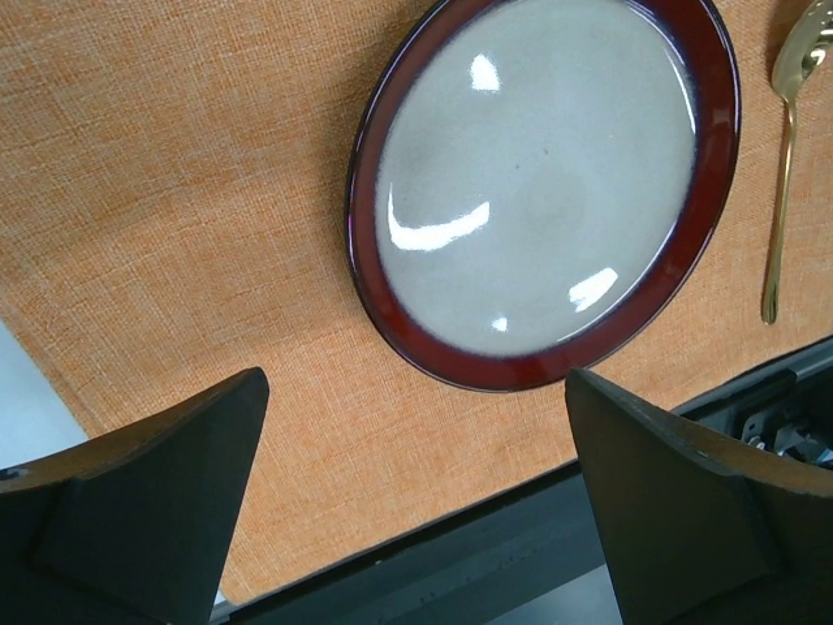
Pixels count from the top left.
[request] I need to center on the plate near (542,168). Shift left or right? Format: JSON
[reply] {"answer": "right"}
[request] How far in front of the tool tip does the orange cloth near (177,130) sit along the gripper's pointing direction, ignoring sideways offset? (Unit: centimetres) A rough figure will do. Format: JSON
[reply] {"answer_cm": 9}
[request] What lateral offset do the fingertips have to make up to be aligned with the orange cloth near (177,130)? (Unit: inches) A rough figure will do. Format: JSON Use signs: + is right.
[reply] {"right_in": -3}
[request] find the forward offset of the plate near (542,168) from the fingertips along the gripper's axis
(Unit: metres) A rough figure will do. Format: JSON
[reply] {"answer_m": 0.12}
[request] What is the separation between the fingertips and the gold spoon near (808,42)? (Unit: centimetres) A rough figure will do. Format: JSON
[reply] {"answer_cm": 27}
